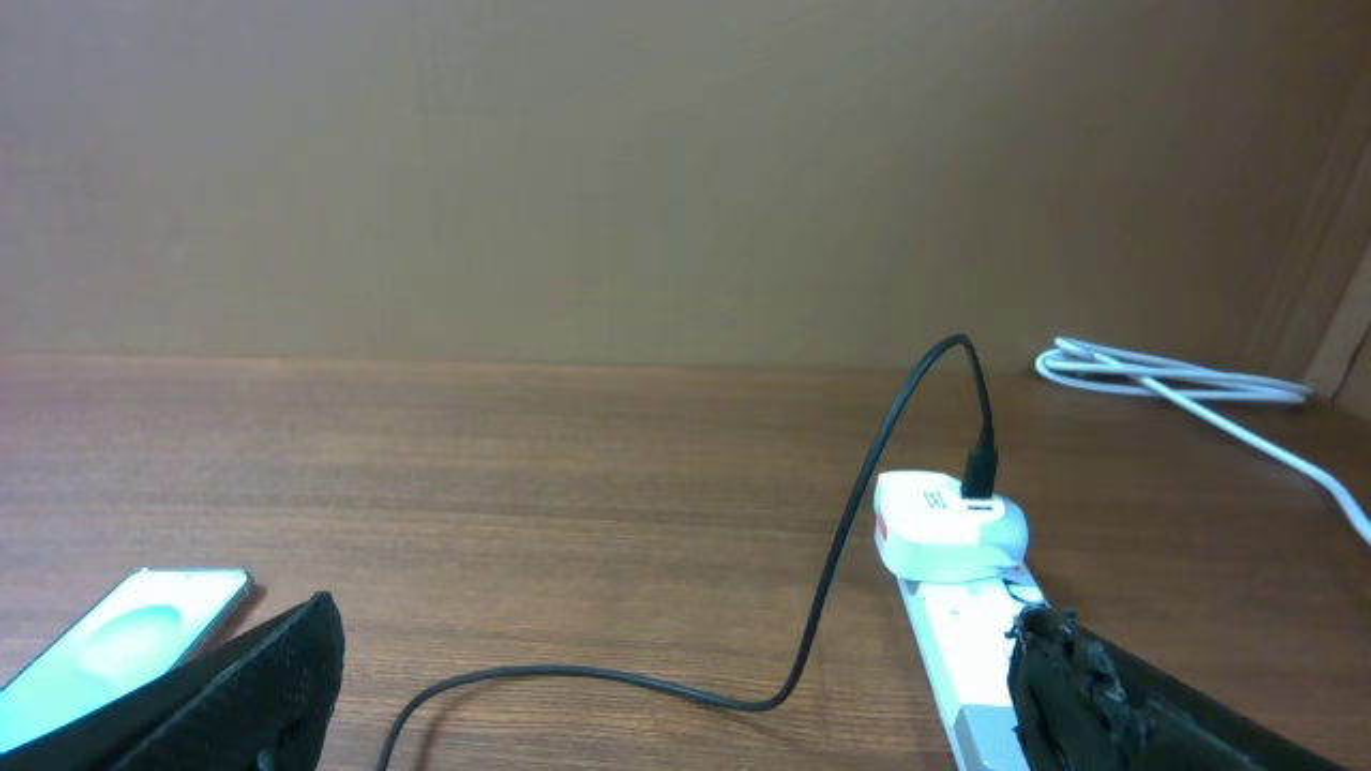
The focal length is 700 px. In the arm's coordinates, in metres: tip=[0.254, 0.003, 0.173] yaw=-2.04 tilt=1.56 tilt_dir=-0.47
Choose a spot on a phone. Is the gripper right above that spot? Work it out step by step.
Phone: pixel (159, 613)
Spot straight below the gripper: below the picture
Gap right in the picture ≈ -0.256 m
Gap up in the picture ≈ 0.188 m
Picture right, in the arm's axes = (cos(yaw), sin(yaw)) = (cos(-2.04), sin(-2.04)) = (-0.452, -0.892)
Picture up, in the arm's axes = (-sin(yaw), cos(yaw)) = (0.892, -0.452)
Move = gap right × picture right + gap up × picture up = -0.256 × (-0.452, -0.892) + 0.188 × (0.892, -0.452) = (0.283, 0.143) m
Target = tip + move = (0.254, 0.003) + (0.283, 0.143) = (0.537, 0.146) m
Length of the move = √(0.283² + 0.143²) = 0.317 m
Lined up (within 0.02 m)? 0.317 ≥ 0.02, so no
